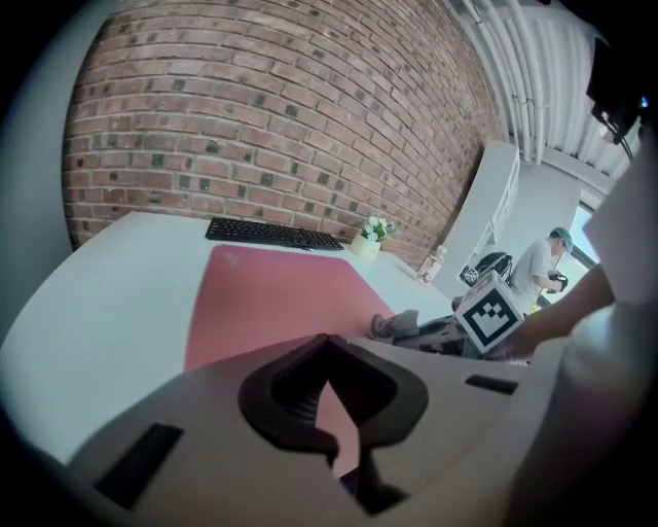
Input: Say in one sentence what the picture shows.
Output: It shows a wide-angle view past a black gripper toward a white table with a pink mat and a keyboard by a brick wall, with a person in the background.
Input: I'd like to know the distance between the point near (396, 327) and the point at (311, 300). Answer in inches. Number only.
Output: 6.5
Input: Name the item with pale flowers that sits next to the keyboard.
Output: A small potted plant
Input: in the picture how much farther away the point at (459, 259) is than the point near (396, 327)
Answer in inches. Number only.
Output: 29.2
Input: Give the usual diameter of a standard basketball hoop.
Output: A standard basketball hoop is 18 inches (about 46 cm) in diameter.
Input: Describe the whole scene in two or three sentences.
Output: A white table with a pink mat, a black keyboard and a small potted plant with pale flowers stands against a brick wall. A black gripper is in the foreground, and near the table's right side is a cube with a black-and-white square marker. In the background on the right, a person in a white top and a green cap stands holding something dark.
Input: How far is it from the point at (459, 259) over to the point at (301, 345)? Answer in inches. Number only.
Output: 53.8
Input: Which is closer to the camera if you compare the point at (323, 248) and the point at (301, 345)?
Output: point at (301, 345)
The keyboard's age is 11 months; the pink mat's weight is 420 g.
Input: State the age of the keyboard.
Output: 11 months
